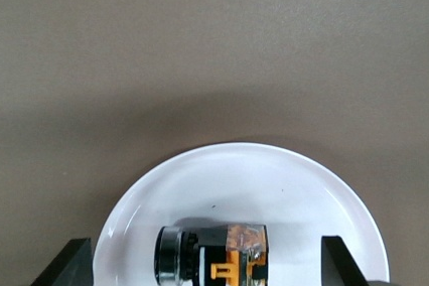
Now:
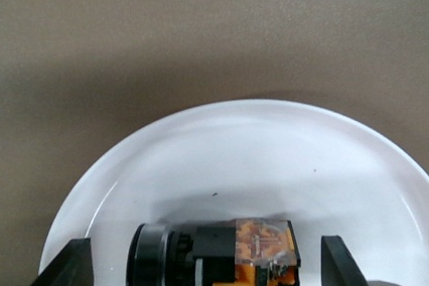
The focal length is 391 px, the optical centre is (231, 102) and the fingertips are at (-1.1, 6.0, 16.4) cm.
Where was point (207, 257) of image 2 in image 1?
[207, 246]
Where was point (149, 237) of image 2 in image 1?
[169, 235]
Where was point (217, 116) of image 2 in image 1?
[217, 152]
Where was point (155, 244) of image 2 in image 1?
[173, 239]
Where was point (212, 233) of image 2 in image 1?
[211, 233]
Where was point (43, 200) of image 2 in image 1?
[94, 210]
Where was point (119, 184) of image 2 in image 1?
[148, 199]
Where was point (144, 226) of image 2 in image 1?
[165, 227]
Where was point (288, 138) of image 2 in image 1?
[266, 168]
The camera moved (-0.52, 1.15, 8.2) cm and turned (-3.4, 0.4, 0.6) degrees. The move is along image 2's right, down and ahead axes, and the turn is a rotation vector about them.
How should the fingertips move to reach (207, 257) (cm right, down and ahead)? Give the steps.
Match in image 1: (207, 246)
Lens distortion: small
With the camera's turn undone = (207, 246) rotated by (3.4, -0.4, -0.6) degrees = (206, 220)
Parallax in y = 220 - 257 = -37 px
Pixels from centre = 220 - 102 = 118 px
Depth = (focal length × move down - pixels from centre × move ahead) / parallax = (391 × 1.15 - 118 × 8.2) / (-37) = (449.65 - 967.6) / (-37) = -517.95 / (-37) = 14.0 cm
Right of the camera = (x - centre x) × depth / focal length = (207 - 231) × 14.0 / 391 = -0.9 cm
Down from the camera = (y - centre y) × depth / focal length = (257 - 102) × 14.0 / 391 = 5.5 cm
From the fingertips = (right, down, depth) - fingertips = (-0.9, 5.5, 14.0) - (-1.1, 6.0, 16.4) = (0.2, -0.5, -2.4) cm
Between the fingers? yes
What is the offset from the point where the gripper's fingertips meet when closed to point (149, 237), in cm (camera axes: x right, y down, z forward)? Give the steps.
Match in image 1: (169, 235)
Lens distortion: small
With the camera's turn undone = (169, 235) rotated by (3.4, -0.4, -0.6) degrees = (169, 210)
Parallax in y = 210 - 237 = -27 px
Pixels from centre = 210 - 102 = 108 px
Depth = (focal length × move down - pixels from centre × move ahead) / parallax = (391 × 1.15 - 108 × 8.2) / (-27) = (449.65 - 885.6) / (-27) = -435.95 / (-27) = 16.1 cm
Right of the camera = (x - centre x) × depth / focal length = (149 - 231) × 16.1 / 391 = -3.4 cm
Down from the camera = (y - centre y) × depth / focal length = (237 - 102) × 16.1 / 391 = 5.6 cm
From the fingertips = (right, down, depth) - fingertips = (-3.4, 5.6, 16.1) - (-1.1, 6.0, 16.4) = (-2.3, -0.4, -0.3) cm
Between the fingers? maybe
